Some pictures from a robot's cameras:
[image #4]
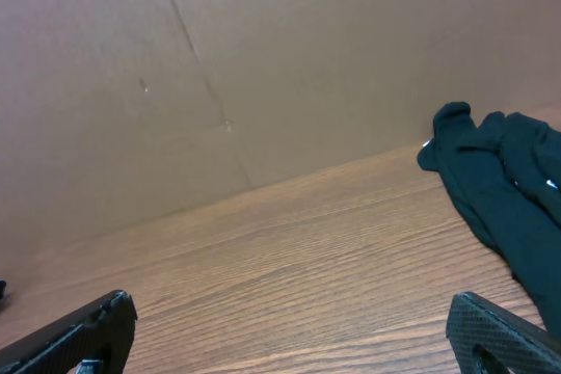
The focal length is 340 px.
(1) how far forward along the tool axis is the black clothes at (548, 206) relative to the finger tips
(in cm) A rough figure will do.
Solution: 21 cm
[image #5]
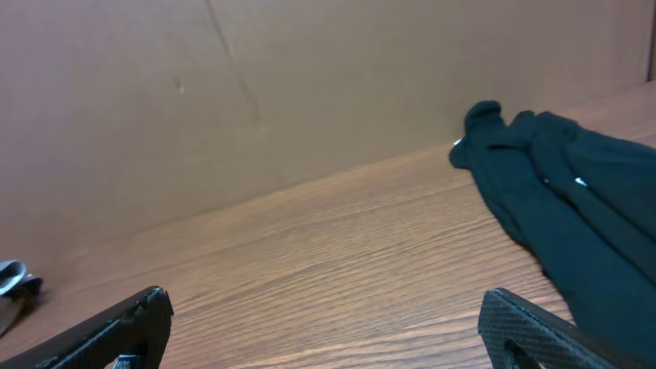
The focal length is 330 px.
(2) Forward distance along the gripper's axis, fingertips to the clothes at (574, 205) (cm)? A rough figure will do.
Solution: 22 cm
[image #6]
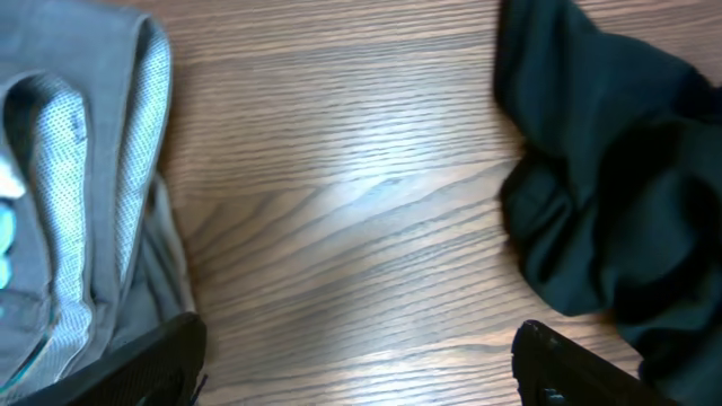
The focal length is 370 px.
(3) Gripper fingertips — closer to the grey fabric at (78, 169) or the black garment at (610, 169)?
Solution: The grey fabric
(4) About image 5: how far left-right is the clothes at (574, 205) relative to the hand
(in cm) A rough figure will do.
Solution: Right by 25 cm
